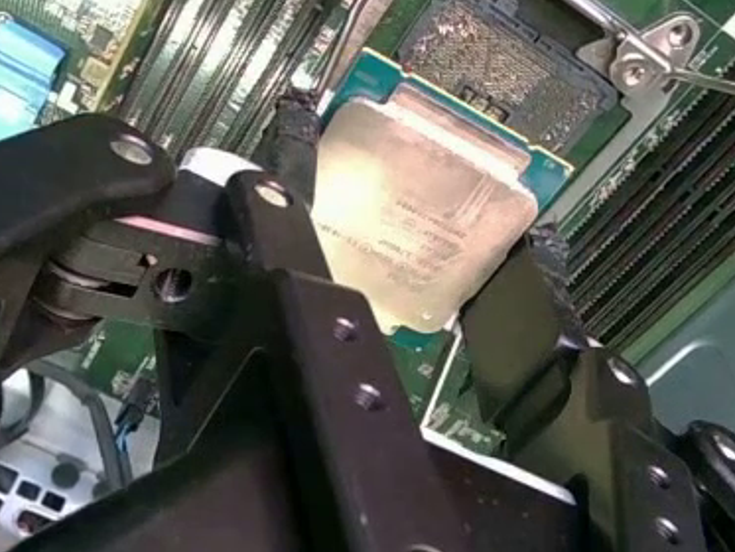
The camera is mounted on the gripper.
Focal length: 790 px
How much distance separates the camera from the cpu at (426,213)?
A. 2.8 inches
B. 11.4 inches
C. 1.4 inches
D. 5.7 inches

D. 5.7 inches

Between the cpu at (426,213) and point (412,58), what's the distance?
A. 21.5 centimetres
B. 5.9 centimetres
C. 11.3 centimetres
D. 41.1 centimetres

B. 5.9 centimetres

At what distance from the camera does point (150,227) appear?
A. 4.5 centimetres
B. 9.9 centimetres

B. 9.9 centimetres

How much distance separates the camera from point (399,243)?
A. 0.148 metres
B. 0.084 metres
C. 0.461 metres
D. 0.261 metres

A. 0.148 metres

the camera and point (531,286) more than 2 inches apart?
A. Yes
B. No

A. Yes

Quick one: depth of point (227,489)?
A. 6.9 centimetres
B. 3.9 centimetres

A. 6.9 centimetres

